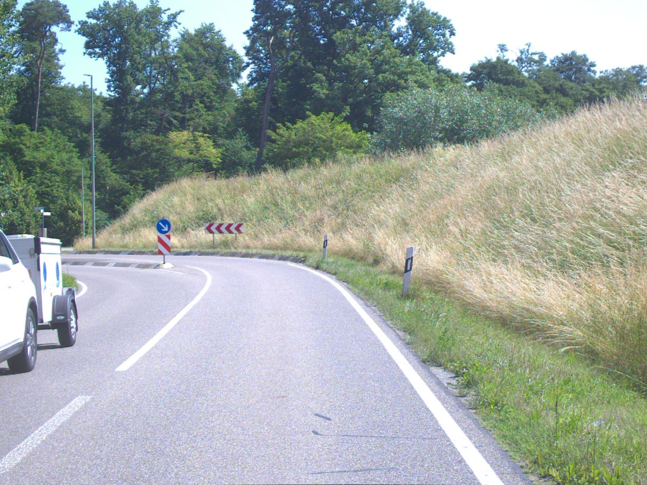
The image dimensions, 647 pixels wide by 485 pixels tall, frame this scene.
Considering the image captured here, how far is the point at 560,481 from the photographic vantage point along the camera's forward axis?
786 centimetres

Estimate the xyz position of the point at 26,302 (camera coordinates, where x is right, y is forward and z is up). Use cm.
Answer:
(-288, 1346, -58)

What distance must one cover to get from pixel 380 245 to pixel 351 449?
3813 centimetres

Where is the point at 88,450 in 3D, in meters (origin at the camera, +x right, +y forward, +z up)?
(-1.57, 9.27, -1.39)

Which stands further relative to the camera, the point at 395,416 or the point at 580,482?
the point at 395,416

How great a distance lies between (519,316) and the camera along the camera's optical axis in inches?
764

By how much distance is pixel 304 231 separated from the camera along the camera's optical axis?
207 ft

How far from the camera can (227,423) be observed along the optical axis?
10315mm

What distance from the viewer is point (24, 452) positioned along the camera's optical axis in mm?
9087

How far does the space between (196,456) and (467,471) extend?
1.77 meters

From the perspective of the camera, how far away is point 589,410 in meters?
9.78

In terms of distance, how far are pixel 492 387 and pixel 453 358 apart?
2632mm

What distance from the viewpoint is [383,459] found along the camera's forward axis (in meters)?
8.68

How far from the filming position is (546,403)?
33.8 feet

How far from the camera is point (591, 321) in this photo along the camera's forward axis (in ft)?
50.9

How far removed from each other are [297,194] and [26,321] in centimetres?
5776

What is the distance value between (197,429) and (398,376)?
3.60 m

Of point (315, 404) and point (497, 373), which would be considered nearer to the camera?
point (315, 404)

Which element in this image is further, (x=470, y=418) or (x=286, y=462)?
(x=470, y=418)

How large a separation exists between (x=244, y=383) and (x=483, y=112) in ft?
209

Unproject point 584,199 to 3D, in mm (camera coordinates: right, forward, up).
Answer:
(4963, 26282, 818)

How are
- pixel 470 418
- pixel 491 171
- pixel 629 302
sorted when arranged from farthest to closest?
pixel 491 171, pixel 629 302, pixel 470 418

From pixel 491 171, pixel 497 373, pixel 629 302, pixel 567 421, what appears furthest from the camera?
pixel 491 171
